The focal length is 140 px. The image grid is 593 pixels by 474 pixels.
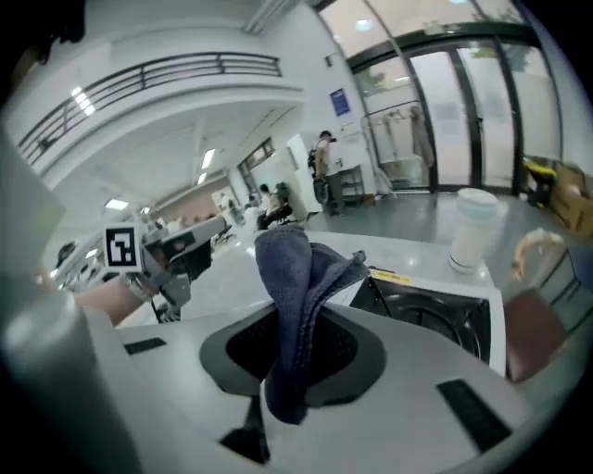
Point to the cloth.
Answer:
(295,277)

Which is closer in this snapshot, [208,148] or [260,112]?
[260,112]

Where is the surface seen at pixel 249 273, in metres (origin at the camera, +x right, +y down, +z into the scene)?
(-0.193, 0.169, 0.555)

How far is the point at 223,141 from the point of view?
130.39 inches

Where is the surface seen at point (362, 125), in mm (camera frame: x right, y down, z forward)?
(1104, -1787, 1873)

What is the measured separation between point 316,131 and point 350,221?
195.1 centimetres

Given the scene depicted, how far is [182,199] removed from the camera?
4342 millimetres

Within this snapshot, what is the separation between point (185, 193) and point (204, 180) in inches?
33.67

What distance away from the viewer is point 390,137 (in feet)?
5.90

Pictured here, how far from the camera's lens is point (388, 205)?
2.14m

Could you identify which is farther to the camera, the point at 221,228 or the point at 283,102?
the point at 283,102

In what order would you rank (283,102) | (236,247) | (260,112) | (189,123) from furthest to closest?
(260,112) → (283,102) → (189,123) → (236,247)

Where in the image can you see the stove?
(435, 311)

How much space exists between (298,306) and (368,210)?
2528 millimetres

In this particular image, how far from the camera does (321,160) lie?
189.6 cm

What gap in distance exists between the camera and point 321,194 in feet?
7.41

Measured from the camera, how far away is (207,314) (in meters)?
0.41

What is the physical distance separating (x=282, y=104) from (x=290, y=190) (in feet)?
6.12

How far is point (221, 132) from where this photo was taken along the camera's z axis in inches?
110.68
